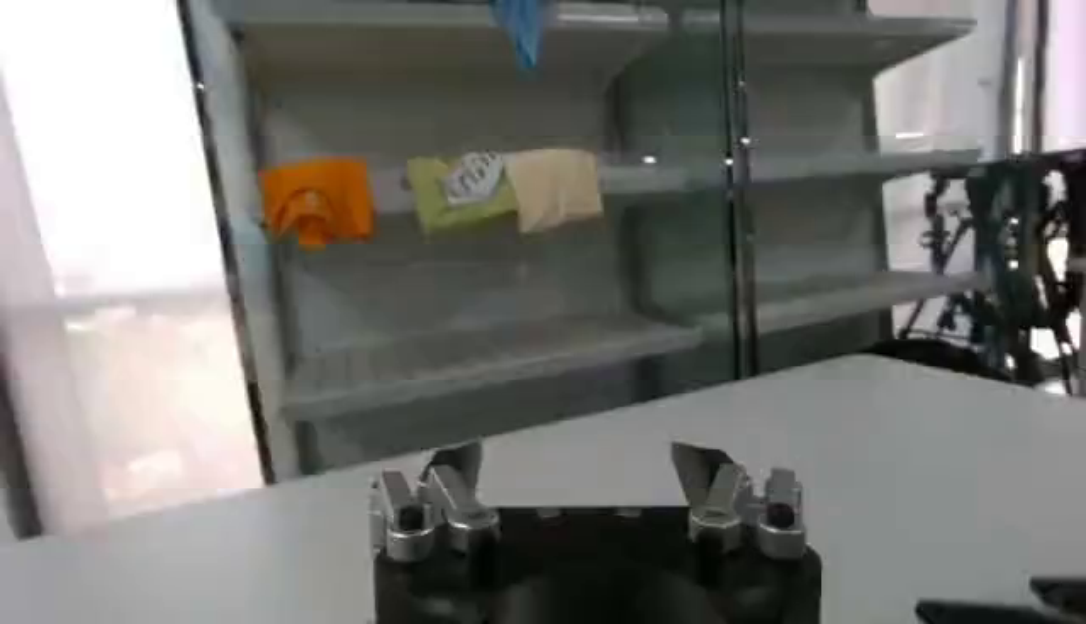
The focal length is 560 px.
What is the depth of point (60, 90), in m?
1.360
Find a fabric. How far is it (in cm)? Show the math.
Pixel: (318, 197)
Edge pixels: (265, 212), (370, 195)
Apparent size = sqrt((370 - 265)^2 + (212 - 195)^2) = 106 px
Real size: about 18.3 cm
Distance from the camera = focal length * real size / apparent size = 560 * 18.3 / 106 = 96.7 cm
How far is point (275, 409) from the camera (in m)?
0.977
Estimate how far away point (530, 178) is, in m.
1.125
